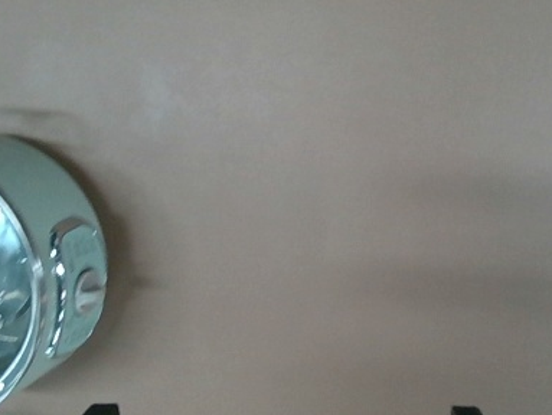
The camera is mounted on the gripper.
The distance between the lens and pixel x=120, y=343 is 59.0 cm.
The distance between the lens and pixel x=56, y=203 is 49.5 cm.
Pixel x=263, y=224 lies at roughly 55.7 cm from the camera.
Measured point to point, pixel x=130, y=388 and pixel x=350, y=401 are 23.2 cm apart.
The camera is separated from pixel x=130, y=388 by 59.4 cm.
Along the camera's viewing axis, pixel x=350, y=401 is 56.7 cm out.
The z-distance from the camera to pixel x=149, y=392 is 59.3 cm.
